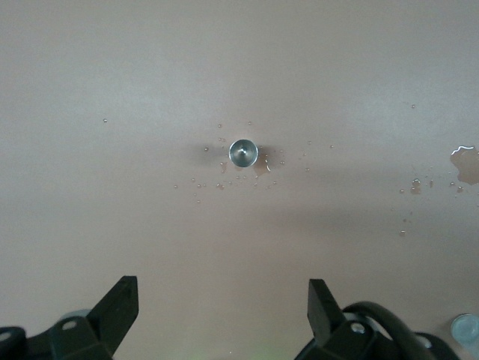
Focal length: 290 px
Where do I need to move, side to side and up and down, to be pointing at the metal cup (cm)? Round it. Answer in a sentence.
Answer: To face the metal cup head-on, the hand should translate 1cm right and 8cm up.
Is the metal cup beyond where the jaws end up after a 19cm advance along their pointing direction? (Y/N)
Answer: Y
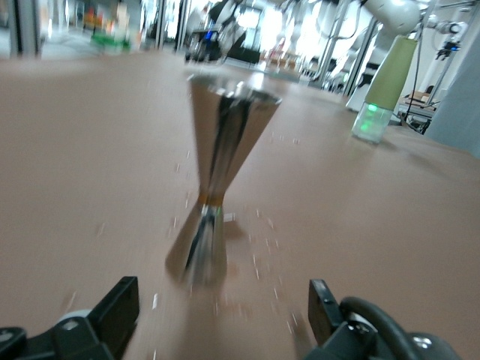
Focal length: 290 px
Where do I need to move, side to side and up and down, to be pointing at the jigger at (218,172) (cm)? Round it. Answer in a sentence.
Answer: To face the jigger at (218,172) head-on, the hand should translate 0cm left and 7cm up.
